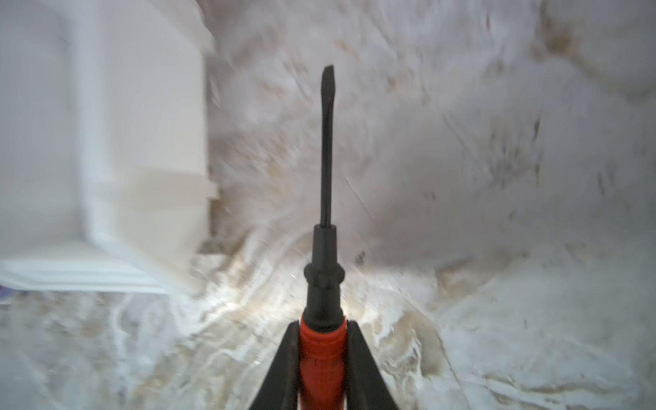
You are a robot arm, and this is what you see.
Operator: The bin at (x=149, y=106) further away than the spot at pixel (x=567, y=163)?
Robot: no
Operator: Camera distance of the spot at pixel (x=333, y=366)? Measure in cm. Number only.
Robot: 7.9
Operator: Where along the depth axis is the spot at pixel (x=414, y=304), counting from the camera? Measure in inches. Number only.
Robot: 6.0
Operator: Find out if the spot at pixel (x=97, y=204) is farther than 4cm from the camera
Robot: yes
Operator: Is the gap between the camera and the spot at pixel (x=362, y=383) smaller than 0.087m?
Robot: yes
